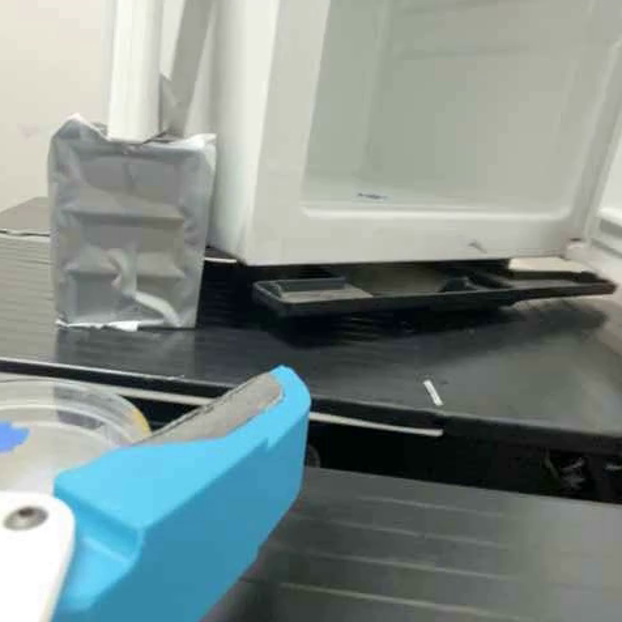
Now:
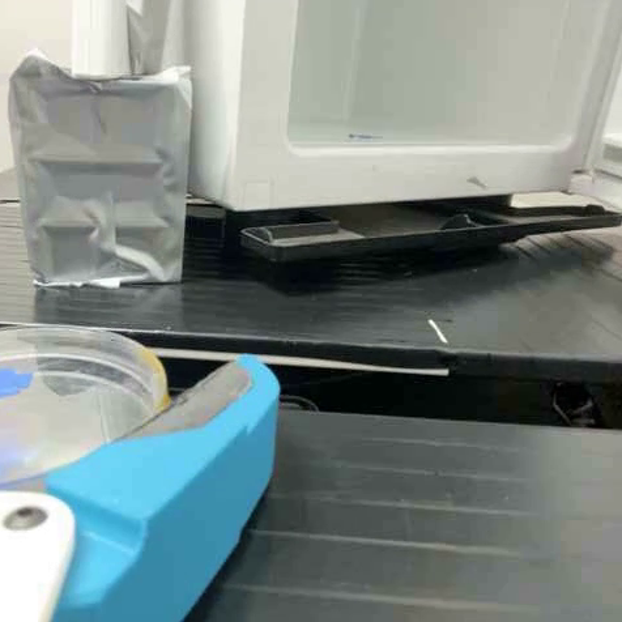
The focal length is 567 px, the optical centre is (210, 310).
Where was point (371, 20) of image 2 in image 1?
[385, 83]
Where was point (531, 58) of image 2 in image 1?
[534, 131]
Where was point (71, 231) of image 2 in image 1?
[95, 277]
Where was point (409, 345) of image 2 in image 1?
[404, 405]
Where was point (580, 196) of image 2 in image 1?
[576, 263]
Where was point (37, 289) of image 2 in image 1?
[59, 328]
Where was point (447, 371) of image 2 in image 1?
[439, 432]
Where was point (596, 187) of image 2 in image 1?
[591, 256]
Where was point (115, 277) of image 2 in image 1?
[133, 321]
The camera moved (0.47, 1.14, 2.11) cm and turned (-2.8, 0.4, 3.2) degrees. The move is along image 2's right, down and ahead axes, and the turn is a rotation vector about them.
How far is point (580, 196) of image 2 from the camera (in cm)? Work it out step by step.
Match in image 1: (576, 263)
Lens distortion: too large to triangulate
Depth ~ 47.8 cm
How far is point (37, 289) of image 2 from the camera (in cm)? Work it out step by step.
Match in image 1: (59, 328)
Lens distortion: small
With the camera's turn undone = (59, 328) rotated by (2.8, -0.4, -3.2) degrees = (55, 309)
Parallax in y = 309 - 289 = 20 px
Pixels from centre = 309 - 310 = -1 px
Depth = (focal length * move down - pixels from centre * move ahead) / parallax = (567 * 1.14 - (-1) * 2.11) / 20 = (646.38 - (-2.11)) / 20 = 648.49 / 20 = 32.4 cm
